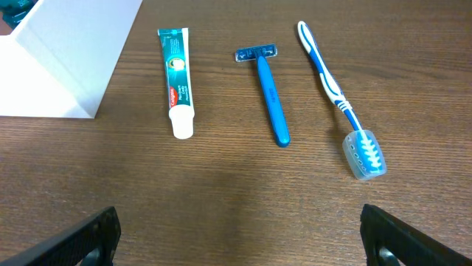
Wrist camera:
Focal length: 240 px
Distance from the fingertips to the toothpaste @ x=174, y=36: 22.8 centimeters.
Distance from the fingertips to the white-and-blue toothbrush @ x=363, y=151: 12.5 centimeters.
